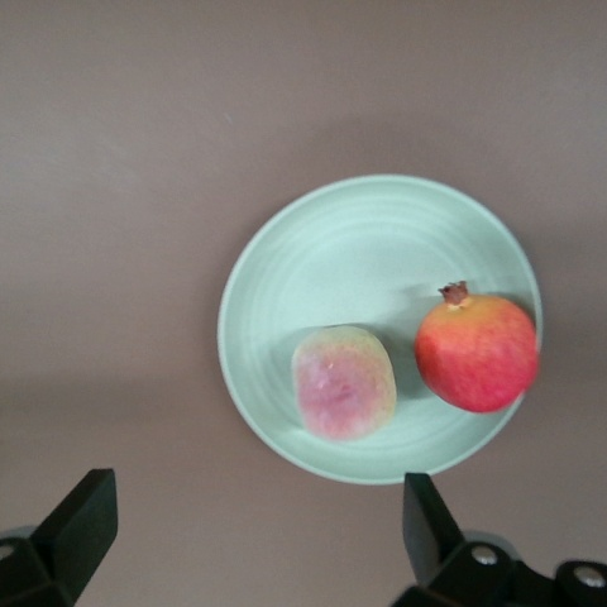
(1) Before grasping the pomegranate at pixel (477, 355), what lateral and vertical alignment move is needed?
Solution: 12.1cm right, 1.4cm up
